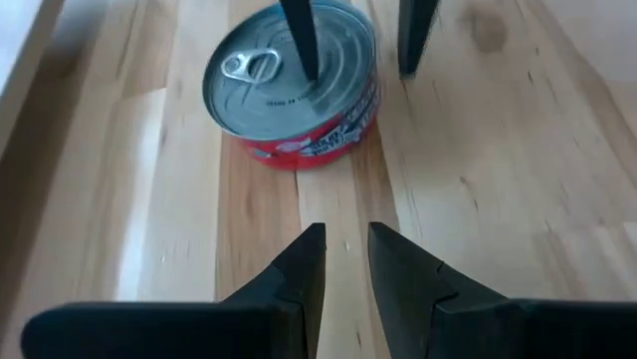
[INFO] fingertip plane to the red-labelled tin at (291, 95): 4.5 cm
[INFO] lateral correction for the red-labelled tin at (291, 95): left
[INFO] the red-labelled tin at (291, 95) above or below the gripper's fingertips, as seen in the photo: above
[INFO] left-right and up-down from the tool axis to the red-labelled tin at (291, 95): left by 2.3 cm, up by 4.3 cm
